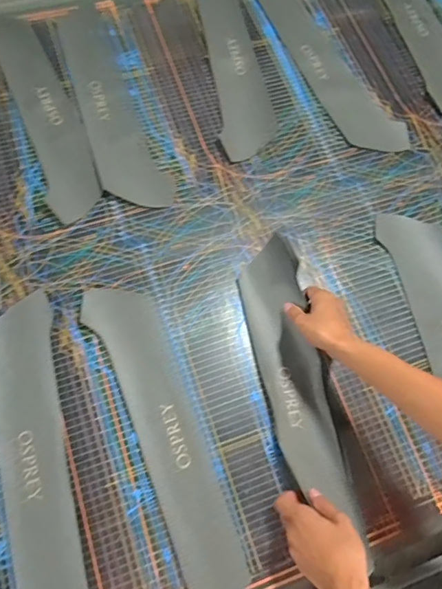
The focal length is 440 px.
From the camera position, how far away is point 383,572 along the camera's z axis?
584mm

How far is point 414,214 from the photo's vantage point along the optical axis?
0.756 metres

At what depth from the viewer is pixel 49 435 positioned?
59.9 cm

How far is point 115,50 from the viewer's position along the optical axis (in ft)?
2.676

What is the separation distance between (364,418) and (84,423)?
399 mm

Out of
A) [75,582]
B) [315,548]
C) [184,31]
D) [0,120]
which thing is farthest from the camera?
[184,31]

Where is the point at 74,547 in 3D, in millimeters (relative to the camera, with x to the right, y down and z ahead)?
(-186, 321, 553)

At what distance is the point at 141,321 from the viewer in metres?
0.637

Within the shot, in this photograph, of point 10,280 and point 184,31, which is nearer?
point 10,280

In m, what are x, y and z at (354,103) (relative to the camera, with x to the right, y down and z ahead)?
(0.250, -0.358, 0.822)

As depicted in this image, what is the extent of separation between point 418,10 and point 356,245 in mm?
564

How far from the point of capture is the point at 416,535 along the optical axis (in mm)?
598

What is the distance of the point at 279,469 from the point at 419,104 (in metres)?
0.711

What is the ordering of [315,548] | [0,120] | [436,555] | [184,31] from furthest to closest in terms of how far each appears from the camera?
[184,31] > [0,120] > [436,555] > [315,548]

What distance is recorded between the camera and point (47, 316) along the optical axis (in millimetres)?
644

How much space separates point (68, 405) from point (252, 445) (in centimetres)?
26.5

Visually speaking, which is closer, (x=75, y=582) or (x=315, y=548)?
(x=315, y=548)

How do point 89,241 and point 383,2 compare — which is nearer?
point 89,241

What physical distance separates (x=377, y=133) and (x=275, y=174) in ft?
0.720

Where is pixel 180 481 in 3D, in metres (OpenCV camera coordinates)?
(-0.055, 0.252, 0.590)

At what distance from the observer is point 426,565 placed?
59.1cm

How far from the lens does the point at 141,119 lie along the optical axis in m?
0.777

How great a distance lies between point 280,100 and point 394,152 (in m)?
0.228
